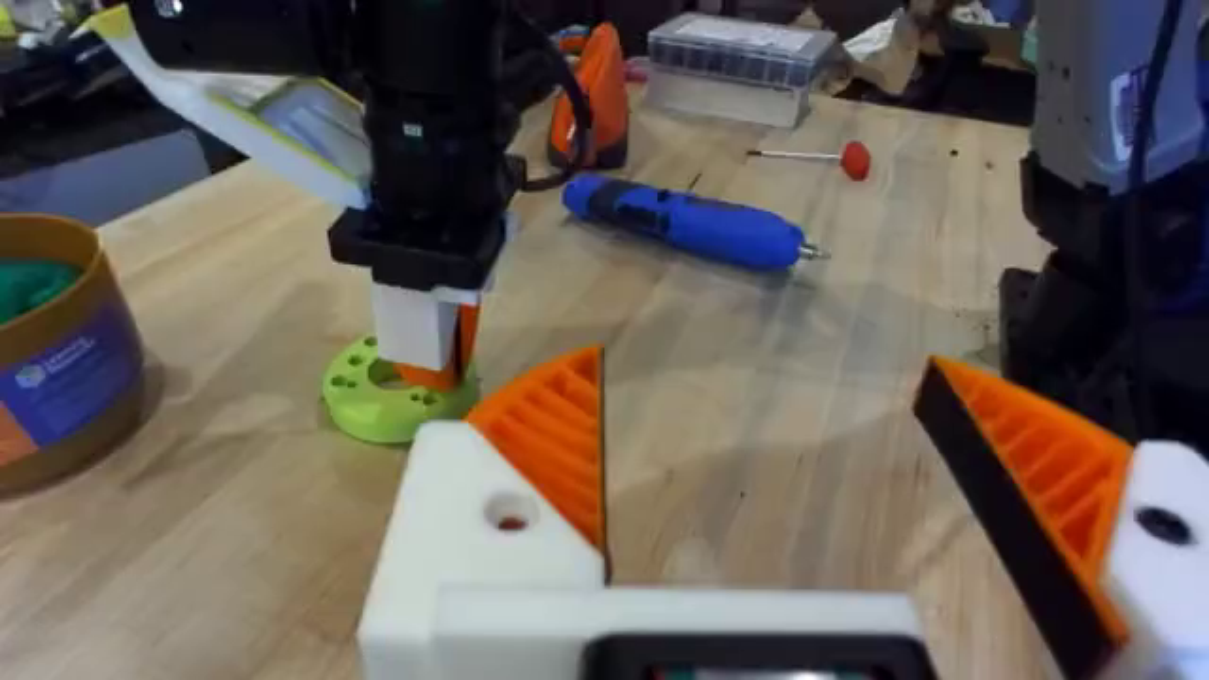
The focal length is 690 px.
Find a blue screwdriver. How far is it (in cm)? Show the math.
Position in the image: (728, 233)
Endpoints: (563, 191), (829, 257)
Apparent size = √((829 − 563)² + (257 − 191)²) = 274 px
True size ≈ 23.0 cm
Depth = focal length × true size ÷ apparent size = 690 × 23.0 ÷ 274 = 57.9 cm
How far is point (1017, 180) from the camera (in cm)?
71.1
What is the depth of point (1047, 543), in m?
0.146
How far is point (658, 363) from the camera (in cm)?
45.4
